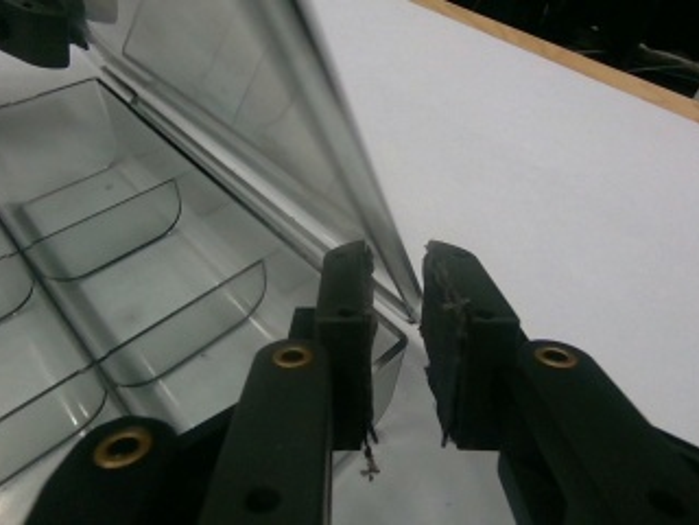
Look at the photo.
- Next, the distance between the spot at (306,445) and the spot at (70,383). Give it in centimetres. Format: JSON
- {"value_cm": 13.4}
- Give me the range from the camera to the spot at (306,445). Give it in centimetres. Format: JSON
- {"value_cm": 5.7}
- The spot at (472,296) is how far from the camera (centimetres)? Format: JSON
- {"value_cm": 8.3}
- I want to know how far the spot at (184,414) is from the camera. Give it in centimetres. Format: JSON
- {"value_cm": 14.9}
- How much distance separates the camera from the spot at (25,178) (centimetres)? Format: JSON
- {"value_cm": 22.0}
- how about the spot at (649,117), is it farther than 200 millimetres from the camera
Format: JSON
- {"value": true}
